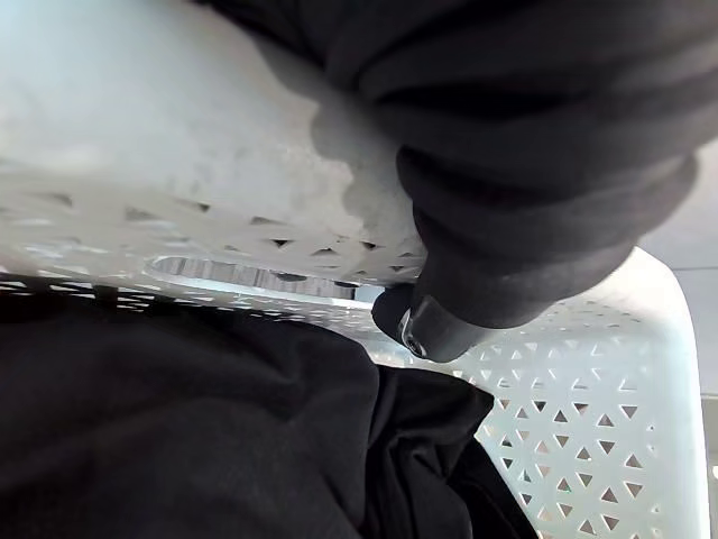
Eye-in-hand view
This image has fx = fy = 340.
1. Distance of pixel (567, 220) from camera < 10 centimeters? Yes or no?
yes
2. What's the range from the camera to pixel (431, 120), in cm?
The depth is 5.0 centimeters.
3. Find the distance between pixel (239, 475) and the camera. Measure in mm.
Approximately 91 millimeters.
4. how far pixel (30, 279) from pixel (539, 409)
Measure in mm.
They're about 212 millimeters apart.
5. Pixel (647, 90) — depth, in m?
I'd estimate 0.040 meters.
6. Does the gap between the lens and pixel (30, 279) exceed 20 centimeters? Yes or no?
no
